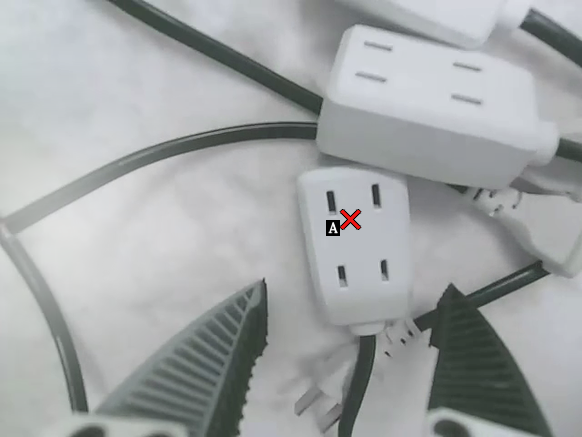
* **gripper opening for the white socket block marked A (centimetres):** 3
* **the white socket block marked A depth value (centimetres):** 11
